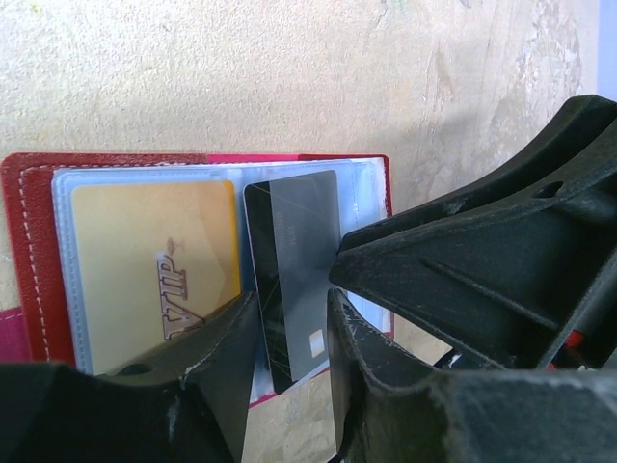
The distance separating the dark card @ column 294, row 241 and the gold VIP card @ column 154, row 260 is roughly 2.2 in.
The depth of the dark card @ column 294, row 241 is 6.0 in.
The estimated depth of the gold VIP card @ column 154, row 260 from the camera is 4.7 in.
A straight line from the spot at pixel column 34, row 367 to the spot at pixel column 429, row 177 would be 9.1 in long.
